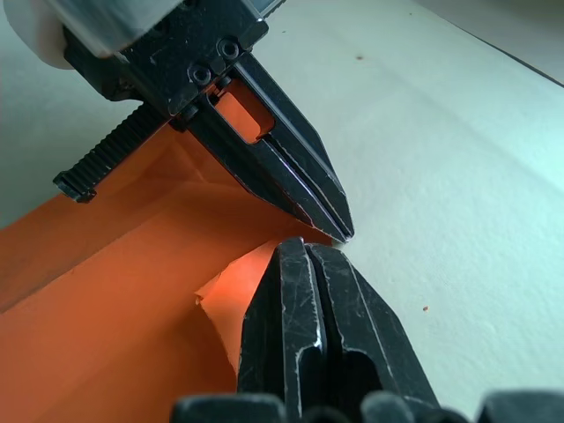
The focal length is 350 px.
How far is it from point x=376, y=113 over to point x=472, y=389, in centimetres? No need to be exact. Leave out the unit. 12
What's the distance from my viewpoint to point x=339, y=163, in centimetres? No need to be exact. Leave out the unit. 15
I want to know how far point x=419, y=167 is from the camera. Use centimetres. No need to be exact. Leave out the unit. 15
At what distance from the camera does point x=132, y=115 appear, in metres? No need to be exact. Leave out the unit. 0.11
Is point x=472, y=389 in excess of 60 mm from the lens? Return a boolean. True
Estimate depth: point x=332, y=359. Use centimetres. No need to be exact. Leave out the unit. 6
